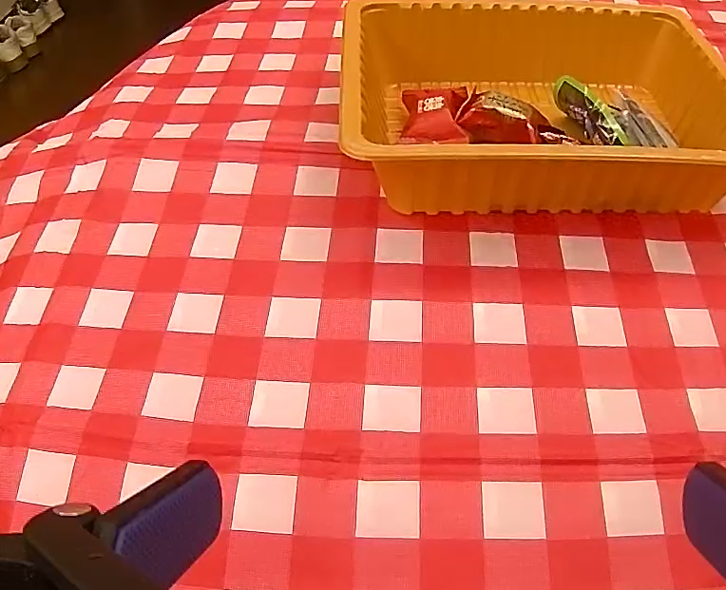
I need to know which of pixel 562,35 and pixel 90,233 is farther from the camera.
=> pixel 562,35
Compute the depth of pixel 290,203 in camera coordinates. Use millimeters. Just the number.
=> 445
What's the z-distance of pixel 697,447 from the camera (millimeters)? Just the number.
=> 315
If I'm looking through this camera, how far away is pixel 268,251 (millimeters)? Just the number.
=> 419
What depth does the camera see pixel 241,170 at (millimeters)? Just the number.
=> 465
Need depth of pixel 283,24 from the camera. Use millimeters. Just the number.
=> 621
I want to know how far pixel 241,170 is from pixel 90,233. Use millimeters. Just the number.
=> 109
